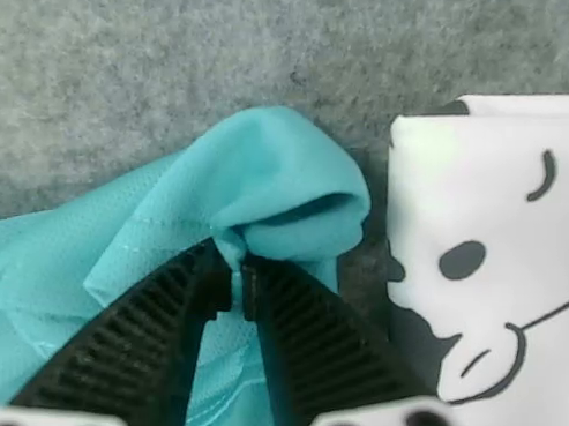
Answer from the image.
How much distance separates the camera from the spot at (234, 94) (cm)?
The camera is 12.5 cm from the spot at (234, 94).
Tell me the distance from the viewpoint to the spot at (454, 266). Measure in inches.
It's roughly 4.7 in from the lens.
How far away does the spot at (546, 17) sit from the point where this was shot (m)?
Its depth is about 0.120 m.
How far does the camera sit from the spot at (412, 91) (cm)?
12.5 cm from the camera.
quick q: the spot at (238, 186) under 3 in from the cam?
No.
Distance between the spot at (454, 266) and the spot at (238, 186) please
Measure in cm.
That's roughly 5.2 cm.
